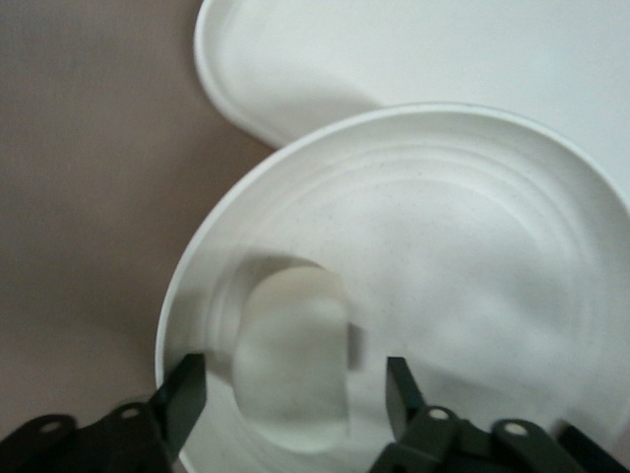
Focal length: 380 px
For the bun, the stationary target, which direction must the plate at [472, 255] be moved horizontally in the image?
left

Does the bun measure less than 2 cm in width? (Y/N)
N

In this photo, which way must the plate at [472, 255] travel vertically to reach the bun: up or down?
down

